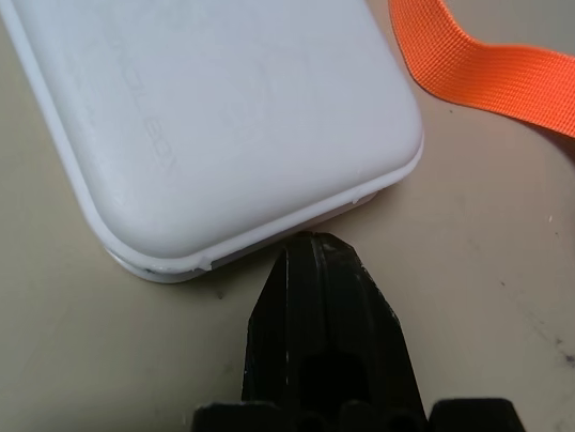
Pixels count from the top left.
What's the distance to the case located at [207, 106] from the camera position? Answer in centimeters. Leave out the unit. 9.8
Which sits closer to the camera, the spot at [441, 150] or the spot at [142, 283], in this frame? spot at [142, 283]
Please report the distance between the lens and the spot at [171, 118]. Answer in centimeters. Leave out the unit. 9.4
